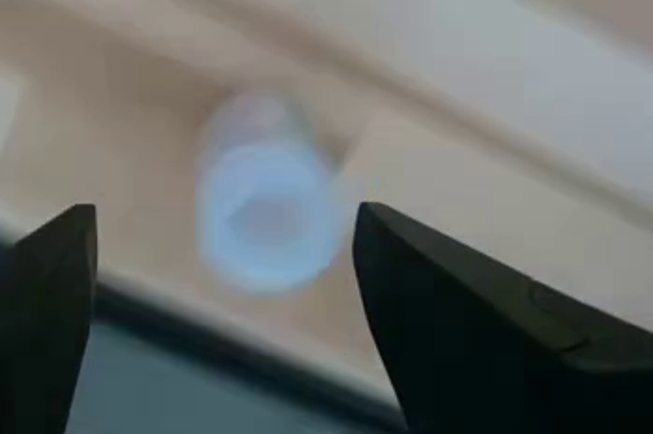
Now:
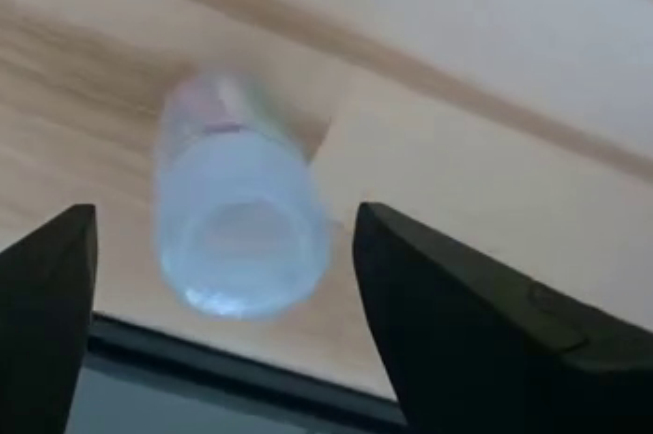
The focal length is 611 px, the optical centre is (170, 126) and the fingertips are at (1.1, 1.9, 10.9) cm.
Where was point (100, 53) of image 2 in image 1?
[163, 68]
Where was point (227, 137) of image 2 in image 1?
[265, 142]
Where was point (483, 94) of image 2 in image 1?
[494, 131]
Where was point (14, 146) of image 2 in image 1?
[83, 138]
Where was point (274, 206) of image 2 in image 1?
[298, 196]
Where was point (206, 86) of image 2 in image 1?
[251, 102]
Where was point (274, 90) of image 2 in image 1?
[310, 110]
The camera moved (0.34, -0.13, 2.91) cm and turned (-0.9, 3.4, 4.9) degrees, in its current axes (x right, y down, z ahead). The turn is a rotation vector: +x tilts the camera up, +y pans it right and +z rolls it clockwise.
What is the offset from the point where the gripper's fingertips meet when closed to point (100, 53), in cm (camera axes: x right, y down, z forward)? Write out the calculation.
Match in image 1: (163, 68)
Lens distortion: small
Corrected for the turn = (163, 68) rotated by (0.9, -3.4, -4.9) degrees = (121, 61)
Parallax in x = 121 − 100 = 21 px
Pixels from centre = 121 − 170 = -49 px
Depth = (focal length × move right − pixels from centre × move ahead) / parallax = (611 × 0.34 − (-49) × 2.91) / 21 = (207.74 − (-142.59)) / 21 = 350.33 / 21 = 16.7 cm
Right of the camera = (x − centre x) × depth / focal length = (100 − 170) × 16.7 / 611 = -1.9 cm
Down from the camera = (y − centre y) × depth / focal length = (53 − 126) × 16.7 / 611 = -2.0 cm
From the fingertips = (right, down, depth) − fingertips = (-1.9, -2.0, 16.7) − (1.1, 1.9, 10.9) = (-3.0, -3.9, 5.8) cm
Between the fingers? no
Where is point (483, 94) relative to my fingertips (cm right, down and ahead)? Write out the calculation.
Match in image 1: (494, 131)
Lens distortion: small
Corrected for the turn = (494, 131) rotated by (0.9, -3.4, -4.9) degrees = (448, 96)
Parallax in x = 448 − 483 = -35 px
Pixels from centre = 448 − 170 = 278 px
Depth = (focal length × move right − pixels from centre × move ahead) / parallax = (611 × 0.34 − 278 × 2.91) / (-35) = (207.74 − 808.98) / (-35) = -601.24 / (-35) = 17.2 cm
Right of the camera = (x − centre x) × depth / focal length = (483 − 170) × 17.2 / 611 = 8.8 cm
Down from the camera = (y − centre y) × depth / focal length = (94 − 126) × 17.2 / 611 = -0.9 cm
From the fingertips = (right, down, depth) − fingertips = (8.8, -0.9, 17.2) − (1.1, 1.9, 10.9) = (7.7, -2.8, 6.3) cm
Between the fingers? no
